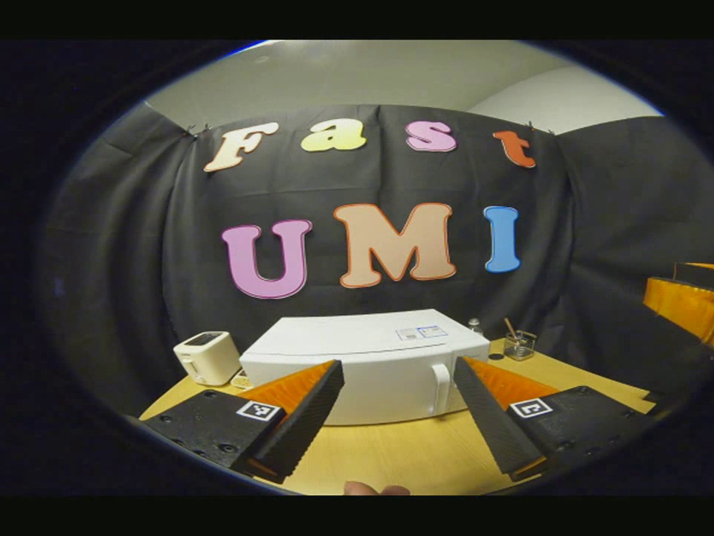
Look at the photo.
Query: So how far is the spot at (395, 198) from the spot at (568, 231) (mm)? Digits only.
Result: 584
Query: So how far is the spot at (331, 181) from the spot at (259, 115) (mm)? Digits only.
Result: 347
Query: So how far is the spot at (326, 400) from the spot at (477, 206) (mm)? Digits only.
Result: 588
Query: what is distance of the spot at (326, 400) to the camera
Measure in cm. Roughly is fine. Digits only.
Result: 10
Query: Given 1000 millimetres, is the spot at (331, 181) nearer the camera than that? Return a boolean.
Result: True
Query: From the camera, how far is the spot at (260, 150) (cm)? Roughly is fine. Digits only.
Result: 52
